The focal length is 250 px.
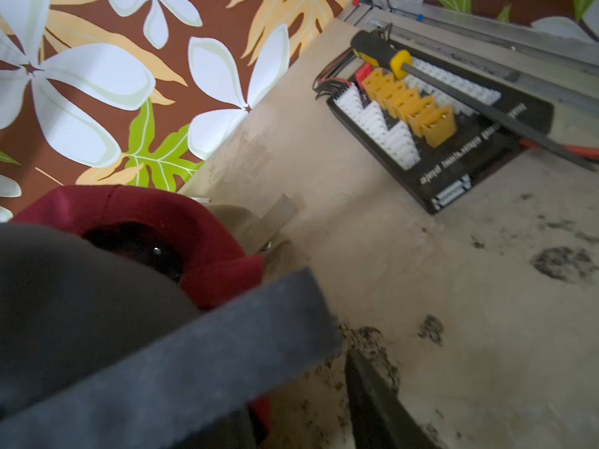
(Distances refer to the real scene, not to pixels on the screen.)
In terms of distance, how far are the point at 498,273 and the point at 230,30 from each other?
382mm

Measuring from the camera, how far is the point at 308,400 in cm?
15.3

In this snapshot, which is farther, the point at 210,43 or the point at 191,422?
the point at 210,43

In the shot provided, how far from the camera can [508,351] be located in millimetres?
117

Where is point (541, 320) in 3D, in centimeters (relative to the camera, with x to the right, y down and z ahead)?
(10.0, 3.7, 11.5)

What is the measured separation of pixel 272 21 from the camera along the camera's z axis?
1.118 feet

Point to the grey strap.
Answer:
(191, 361)

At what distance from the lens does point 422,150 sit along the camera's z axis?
0.537 ft

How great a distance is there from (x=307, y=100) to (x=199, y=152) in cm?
23.0

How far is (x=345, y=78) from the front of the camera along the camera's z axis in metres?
0.24

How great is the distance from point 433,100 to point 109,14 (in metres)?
0.36

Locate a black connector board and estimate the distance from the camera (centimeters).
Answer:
(444, 128), 15.3 centimeters

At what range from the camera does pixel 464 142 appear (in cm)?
15.2

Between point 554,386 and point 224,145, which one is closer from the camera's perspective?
point 554,386

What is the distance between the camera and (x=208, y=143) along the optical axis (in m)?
0.42

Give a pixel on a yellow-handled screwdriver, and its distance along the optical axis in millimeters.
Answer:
(381, 50), 193 millimeters

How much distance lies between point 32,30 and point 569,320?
1.652ft

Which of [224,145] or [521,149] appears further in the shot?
[224,145]

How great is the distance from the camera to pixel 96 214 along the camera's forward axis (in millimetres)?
122

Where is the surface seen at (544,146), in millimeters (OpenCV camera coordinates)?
(111, -33, 126)
